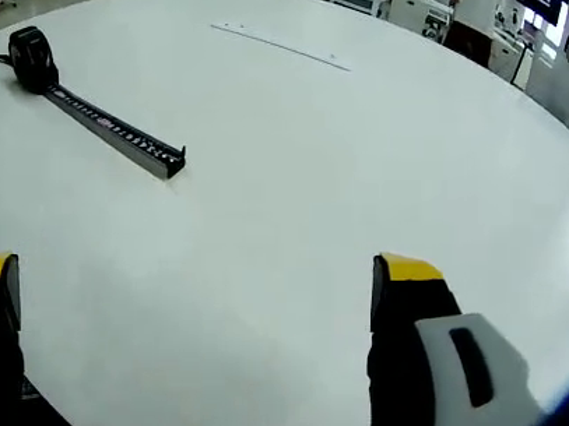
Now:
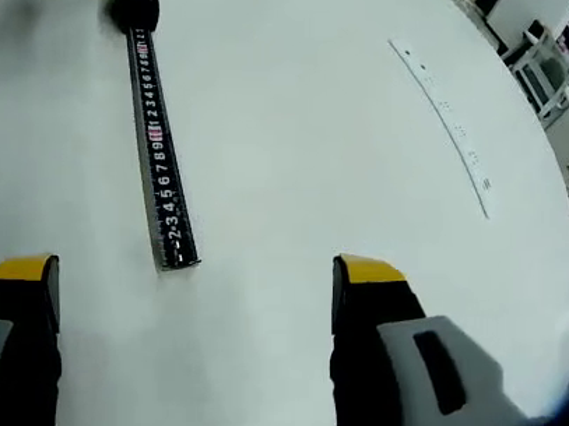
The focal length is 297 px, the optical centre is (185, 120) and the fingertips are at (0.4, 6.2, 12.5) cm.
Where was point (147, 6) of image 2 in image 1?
[47, 70]
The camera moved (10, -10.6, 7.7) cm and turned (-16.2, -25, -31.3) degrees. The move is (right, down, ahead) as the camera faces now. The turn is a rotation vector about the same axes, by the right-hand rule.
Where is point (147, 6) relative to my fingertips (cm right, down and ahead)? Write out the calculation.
Match in image 1: (47, 70)
Lens distortion: too large to triangulate
Depth by eye ≈ 28.4 cm
Right of the camera ≈ -3.9 cm
Down from the camera ≈ -11.6 cm
From the fingertips = (right, down, depth) - fingertips = (-3.9, -11.6, 28.4) - (0.4, 6.2, 12.5) = (-4.3, -17.8, 15.9) cm
Between the fingers? no
